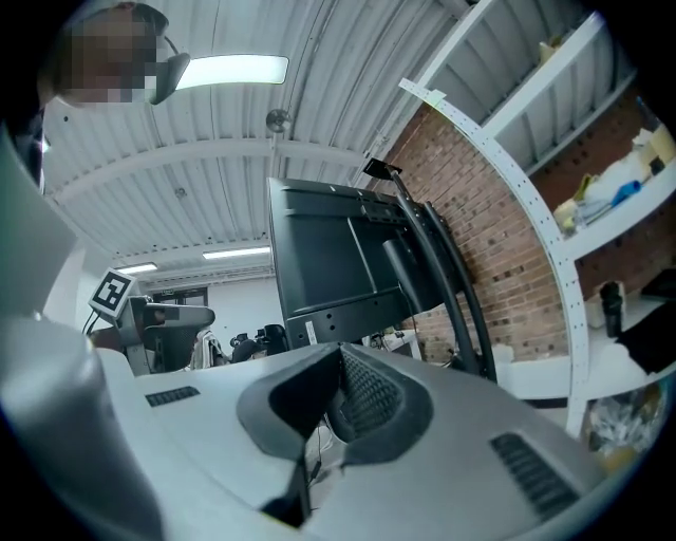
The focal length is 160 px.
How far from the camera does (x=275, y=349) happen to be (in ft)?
5.22

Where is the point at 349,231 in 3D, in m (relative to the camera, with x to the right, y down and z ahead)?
(0.037, -0.135, 0.592)

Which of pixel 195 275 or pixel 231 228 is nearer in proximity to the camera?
pixel 231 228

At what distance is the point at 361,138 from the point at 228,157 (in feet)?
5.10

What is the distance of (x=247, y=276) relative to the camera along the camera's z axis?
3.96 m

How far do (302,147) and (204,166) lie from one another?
3.791 ft

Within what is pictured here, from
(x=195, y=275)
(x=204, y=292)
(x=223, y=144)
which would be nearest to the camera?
(x=223, y=144)

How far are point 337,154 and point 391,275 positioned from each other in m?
1.72

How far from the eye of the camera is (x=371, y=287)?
1.692 feet

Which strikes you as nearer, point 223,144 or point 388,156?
point 223,144

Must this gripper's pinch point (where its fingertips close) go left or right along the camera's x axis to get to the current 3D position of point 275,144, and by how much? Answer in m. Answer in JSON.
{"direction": "left", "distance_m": 0.599}

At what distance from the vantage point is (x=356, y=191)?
2.474ft

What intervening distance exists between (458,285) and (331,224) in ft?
2.08

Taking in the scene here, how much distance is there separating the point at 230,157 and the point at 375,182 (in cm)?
169.8

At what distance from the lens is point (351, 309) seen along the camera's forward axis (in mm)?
442

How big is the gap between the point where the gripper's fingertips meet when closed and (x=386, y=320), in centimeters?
40.4

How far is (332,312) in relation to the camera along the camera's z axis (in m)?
0.42

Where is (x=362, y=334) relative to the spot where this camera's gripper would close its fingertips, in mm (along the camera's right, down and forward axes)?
(72, 131, 312)

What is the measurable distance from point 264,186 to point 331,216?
1869mm

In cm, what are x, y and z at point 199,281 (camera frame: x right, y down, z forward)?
(-375.6, 37.3, 345.8)

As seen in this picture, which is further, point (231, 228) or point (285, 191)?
point (231, 228)

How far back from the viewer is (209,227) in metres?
2.22

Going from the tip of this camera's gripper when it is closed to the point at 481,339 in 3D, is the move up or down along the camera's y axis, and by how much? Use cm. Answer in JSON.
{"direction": "down", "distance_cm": 27.5}

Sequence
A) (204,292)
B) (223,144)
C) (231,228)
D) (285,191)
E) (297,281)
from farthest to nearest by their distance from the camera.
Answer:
1. (204,292)
2. (231,228)
3. (223,144)
4. (285,191)
5. (297,281)

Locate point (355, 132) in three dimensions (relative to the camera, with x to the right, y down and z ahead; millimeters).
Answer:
(185, -1557, 1512)

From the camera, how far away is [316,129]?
139.1cm

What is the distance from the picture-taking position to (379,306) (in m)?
0.48
